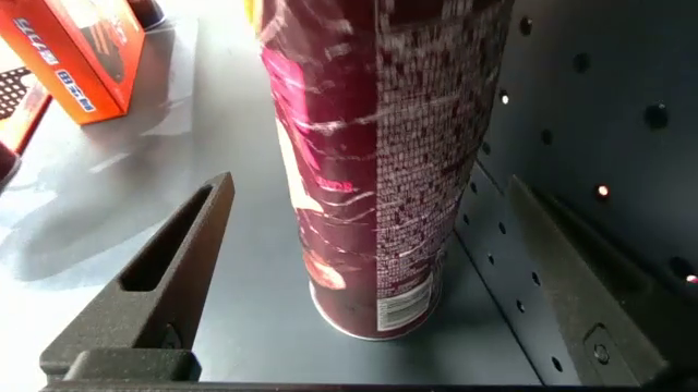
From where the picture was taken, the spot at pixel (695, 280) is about 7.4 centimeters away.
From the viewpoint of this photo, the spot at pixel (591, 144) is 9.0 centimeters away.
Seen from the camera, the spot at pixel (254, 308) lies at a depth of 18.6 centimeters.
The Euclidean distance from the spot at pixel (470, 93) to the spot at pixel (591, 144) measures 3.9 centimeters.
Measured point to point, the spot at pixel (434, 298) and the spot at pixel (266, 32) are 13.2 centimeters apart.
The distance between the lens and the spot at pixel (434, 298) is 16.0 centimeters.
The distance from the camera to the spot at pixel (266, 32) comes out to 6.9 centimeters.
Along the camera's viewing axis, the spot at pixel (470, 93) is 7.8 centimeters out.
